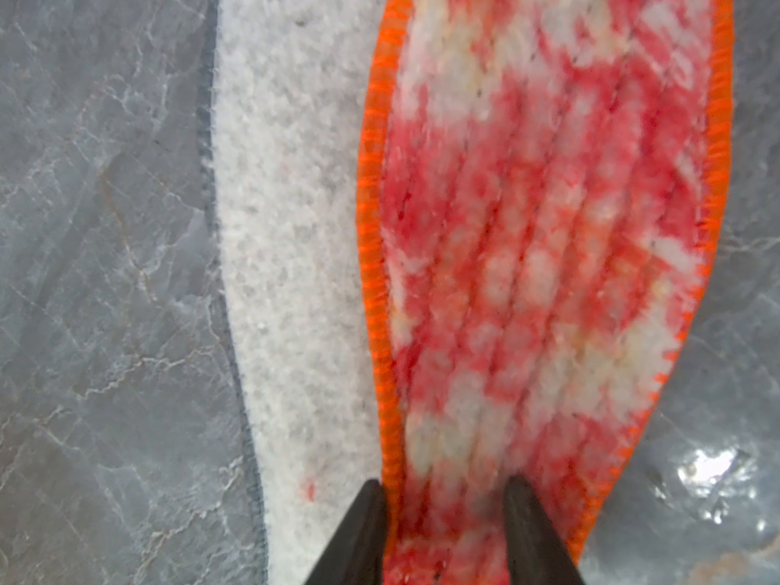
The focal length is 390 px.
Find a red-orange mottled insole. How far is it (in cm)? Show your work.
Pixel: (546, 149)
Opposite edges: (364, 287), (701, 292)
Apparent span = √((701 - 364)² + (292 - 287)²) = 337 px
Physical span ≈ 7.0 cm
Depth = focal length × physical span / apparent span = 390 × 7.0 / 337 = 8.1 cm
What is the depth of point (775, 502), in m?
0.081
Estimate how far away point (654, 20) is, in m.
0.074
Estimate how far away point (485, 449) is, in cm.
8.9
